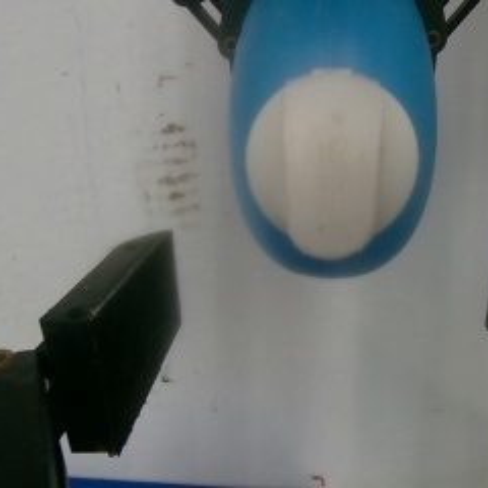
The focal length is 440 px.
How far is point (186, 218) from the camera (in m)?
0.31
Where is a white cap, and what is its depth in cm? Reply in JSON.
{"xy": [332, 173], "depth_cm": 7.7}
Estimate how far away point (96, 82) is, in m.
0.30
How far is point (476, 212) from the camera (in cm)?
28.7
